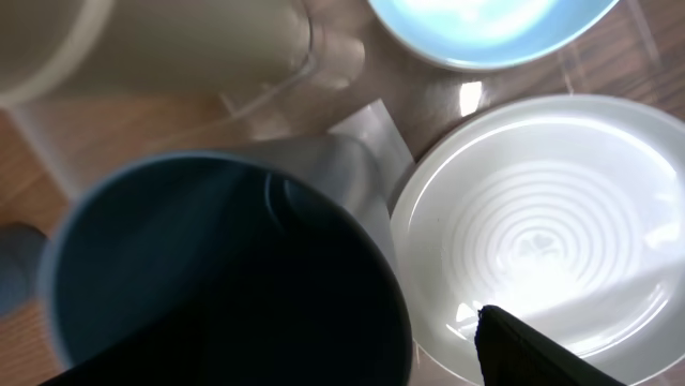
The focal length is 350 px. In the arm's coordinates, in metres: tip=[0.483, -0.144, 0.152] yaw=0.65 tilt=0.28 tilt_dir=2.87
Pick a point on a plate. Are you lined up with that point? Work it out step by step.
Plate: pixel (538, 214)
Going straight down, the gripper lands at: (379, 195)
Gap right in the picture ≈ 0.099 m
Gap up in the picture ≈ -0.005 m
Picture right, in the arm's axes = (cos(yaw), sin(yaw)) = (cos(0.65), sin(0.65)) = (0.796, 0.605)
Picture up, in the arm's axes = (-sin(yaw), cos(yaw)) = (-0.605, 0.796)
Move = gap right * picture right + gap up * picture up = 0.099 * (0.796, 0.605) + (-0.005) * (-0.605, 0.796) = (0.082, 0.056) m
Target = tip + move = (0.483, -0.144) + (0.082, 0.056) = (0.565, -0.088) m
Distance to move = sqrt(0.082^2 + 0.056^2) = 0.099 m
Lined up (within 0.02 m)? 0.099 >= 0.02, so no
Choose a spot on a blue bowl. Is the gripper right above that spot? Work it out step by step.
Blue bowl: pixel (478, 35)
Going straight down, the gripper lands at: (379, 195)
Gap right in the picture ≈ 0.052 m
Gap up in the picture ≈ 0.096 m
Picture right, in the arm's axes = (cos(yaw), sin(yaw)) = (cos(0.65), sin(0.65)) = (0.796, 0.605)
Picture up, in the arm's axes = (-sin(yaw), cos(yaw)) = (-0.605, 0.796)
Move = gap right * picture right + gap up * picture up = 0.052 * (0.796, 0.605) + 0.096 * (-0.605, 0.796) = (-0.017, 0.108) m
Target = tip + move = (0.483, -0.144) + (-0.017, 0.108) = (0.466, -0.036) m
Distance to move = sqrt((-0.017)^2 + 0.108^2) = 0.109 m
Lined up (within 0.02 m)? 0.109 >= 0.02, so no
